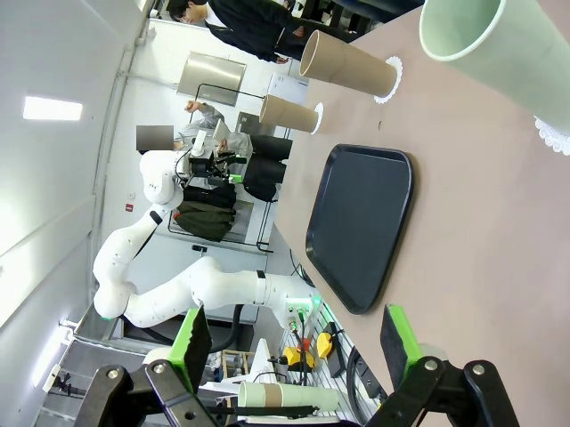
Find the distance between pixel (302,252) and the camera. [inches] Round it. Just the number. 32
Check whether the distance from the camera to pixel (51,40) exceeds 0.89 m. Yes.
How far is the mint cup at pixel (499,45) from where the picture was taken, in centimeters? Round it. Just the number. 13
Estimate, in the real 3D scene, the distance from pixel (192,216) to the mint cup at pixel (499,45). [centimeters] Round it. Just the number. 423
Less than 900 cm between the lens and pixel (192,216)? Yes.
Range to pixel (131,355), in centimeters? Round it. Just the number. 324
